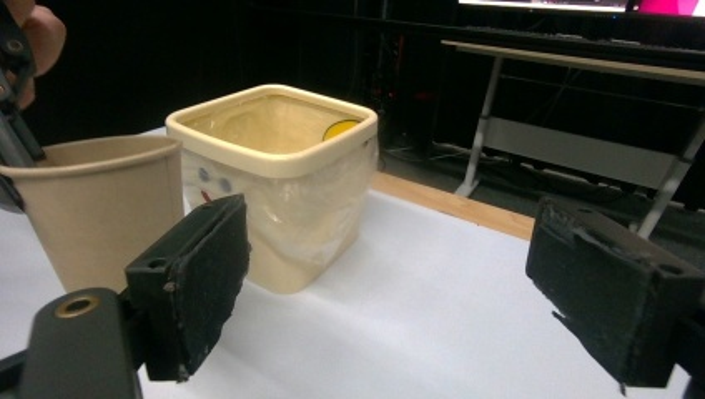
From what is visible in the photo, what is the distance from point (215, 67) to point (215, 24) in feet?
0.421

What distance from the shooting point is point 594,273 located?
0.074 metres

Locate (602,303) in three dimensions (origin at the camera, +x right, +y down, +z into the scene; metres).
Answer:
(0.051, 0.021, 0.072)

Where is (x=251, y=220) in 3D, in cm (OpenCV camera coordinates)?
(-8.5, 1.8, 30.9)

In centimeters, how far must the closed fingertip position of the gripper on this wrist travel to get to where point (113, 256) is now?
13.0

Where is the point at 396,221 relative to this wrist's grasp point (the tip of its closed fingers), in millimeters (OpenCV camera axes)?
(49, 23, 356)

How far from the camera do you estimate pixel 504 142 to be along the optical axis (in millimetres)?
1778

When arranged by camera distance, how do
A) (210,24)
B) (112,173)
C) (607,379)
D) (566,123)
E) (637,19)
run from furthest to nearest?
(566,123), (637,19), (210,24), (607,379), (112,173)

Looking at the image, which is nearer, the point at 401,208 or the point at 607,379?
the point at 607,379

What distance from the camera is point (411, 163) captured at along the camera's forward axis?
7.060 feet

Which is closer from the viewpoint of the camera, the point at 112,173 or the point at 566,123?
the point at 112,173

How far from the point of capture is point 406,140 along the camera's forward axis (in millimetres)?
2270

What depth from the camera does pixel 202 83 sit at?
3.714 ft

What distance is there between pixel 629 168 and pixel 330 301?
1738mm

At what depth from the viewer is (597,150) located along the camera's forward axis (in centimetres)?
159.6

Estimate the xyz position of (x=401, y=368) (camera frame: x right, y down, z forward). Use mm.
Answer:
(40, 136, 289)

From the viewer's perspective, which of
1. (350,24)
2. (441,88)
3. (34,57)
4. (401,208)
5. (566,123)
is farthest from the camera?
(441,88)

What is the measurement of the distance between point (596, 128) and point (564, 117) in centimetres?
15.6

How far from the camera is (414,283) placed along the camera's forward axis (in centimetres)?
37.4

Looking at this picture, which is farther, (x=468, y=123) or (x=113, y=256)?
(x=468, y=123)

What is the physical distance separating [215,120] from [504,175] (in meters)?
1.977

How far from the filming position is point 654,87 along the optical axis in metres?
1.615

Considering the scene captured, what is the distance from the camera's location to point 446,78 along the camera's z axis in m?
2.036

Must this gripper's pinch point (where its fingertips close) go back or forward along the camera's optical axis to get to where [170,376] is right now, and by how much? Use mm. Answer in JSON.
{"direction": "back", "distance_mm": 44}

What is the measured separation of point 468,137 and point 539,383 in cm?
199.2

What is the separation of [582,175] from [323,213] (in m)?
2.183

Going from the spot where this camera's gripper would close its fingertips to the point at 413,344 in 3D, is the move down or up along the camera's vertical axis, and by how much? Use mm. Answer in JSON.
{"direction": "down", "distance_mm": 118}
